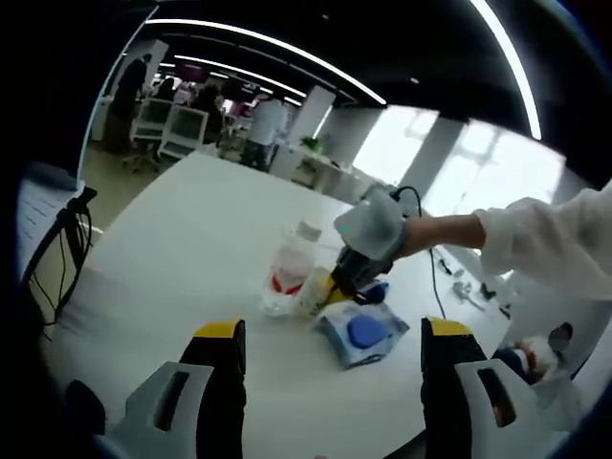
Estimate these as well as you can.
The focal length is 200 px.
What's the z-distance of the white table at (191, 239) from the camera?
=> 0.36 m
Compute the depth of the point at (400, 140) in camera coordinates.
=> 3.46 m
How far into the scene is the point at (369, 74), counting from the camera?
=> 3.22 m
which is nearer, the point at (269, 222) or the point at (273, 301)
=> the point at (273, 301)
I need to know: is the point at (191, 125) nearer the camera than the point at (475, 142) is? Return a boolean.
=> true
